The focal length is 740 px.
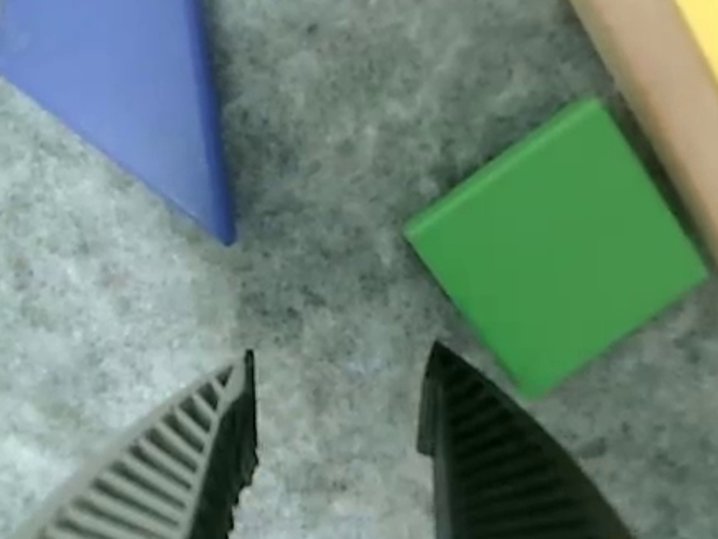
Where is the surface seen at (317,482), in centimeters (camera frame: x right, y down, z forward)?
(-0.8, 4.0, 13.9)

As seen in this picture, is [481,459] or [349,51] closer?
[481,459]

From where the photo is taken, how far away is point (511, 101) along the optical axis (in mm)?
123

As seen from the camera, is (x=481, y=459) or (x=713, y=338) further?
(x=713, y=338)

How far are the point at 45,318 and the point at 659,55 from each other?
11.0cm

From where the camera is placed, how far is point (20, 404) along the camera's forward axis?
13.4 centimetres

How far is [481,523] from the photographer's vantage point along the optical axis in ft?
0.278

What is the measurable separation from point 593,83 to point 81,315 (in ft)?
0.314

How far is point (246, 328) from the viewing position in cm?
13.1

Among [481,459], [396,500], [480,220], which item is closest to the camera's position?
[481,459]

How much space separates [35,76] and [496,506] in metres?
0.089

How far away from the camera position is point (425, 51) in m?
0.121

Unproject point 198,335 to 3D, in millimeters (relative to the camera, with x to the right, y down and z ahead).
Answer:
(-29, 12, 132)

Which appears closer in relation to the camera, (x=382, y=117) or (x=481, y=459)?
(x=481, y=459)

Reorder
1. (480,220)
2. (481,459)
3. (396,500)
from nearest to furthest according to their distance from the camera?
(481,459)
(480,220)
(396,500)

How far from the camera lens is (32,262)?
0.419ft

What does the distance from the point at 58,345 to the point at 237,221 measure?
0.130 ft

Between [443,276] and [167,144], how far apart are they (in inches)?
1.89

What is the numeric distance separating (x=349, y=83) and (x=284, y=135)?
0.55 inches

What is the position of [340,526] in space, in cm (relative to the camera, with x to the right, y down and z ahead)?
(-0.4, 4.9, 14.1)

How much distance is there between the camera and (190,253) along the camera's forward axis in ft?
0.420

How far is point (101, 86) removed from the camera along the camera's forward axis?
112 mm

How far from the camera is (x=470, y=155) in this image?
0.125 m
